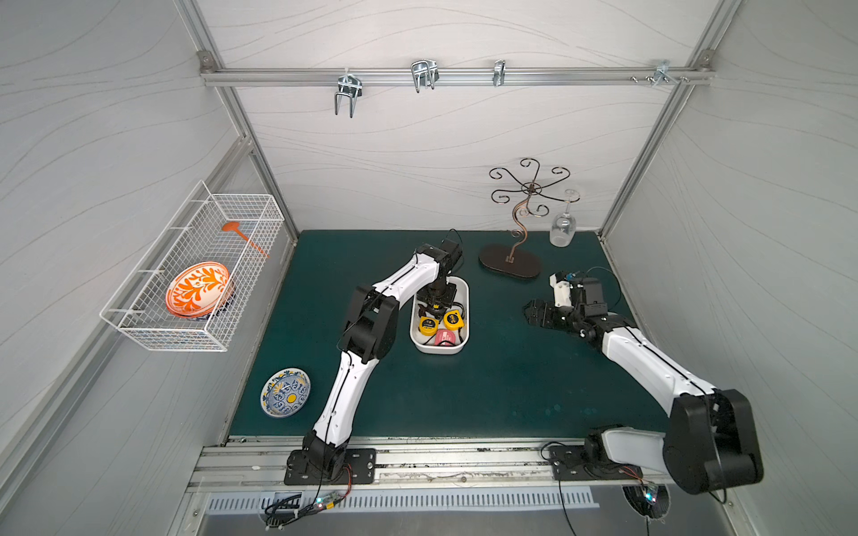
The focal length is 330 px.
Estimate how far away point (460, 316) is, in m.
0.987
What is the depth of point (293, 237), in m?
1.232
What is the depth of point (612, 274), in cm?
112.1
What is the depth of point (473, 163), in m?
1.066
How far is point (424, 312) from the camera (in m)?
0.996
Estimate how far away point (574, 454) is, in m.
0.768
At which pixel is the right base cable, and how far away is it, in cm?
(544, 445), 76.3 cm
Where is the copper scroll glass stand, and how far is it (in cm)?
(498, 258), 113.6 cm
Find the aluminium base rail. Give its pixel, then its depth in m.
(574, 458), 0.763 m
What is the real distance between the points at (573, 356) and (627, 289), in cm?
38.7
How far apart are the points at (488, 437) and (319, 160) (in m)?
0.921
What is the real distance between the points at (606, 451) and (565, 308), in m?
0.294
